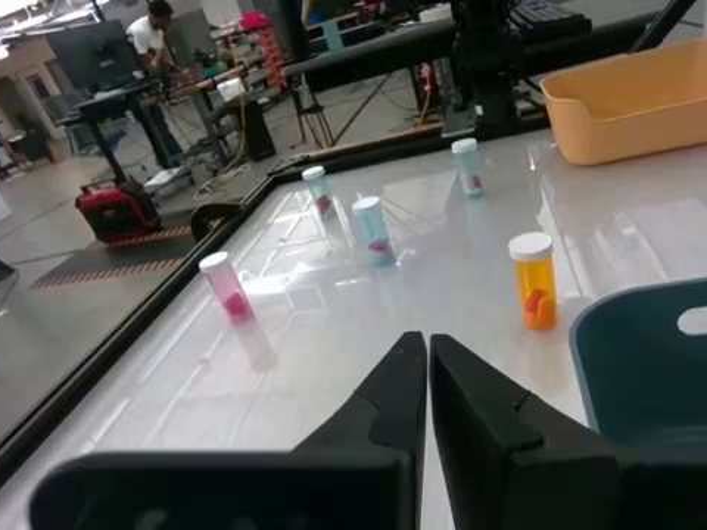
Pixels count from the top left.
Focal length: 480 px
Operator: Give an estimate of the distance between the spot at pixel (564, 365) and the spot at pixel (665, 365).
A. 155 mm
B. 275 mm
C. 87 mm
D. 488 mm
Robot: C. 87 mm
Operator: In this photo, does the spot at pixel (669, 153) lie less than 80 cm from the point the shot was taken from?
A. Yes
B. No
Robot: A. Yes
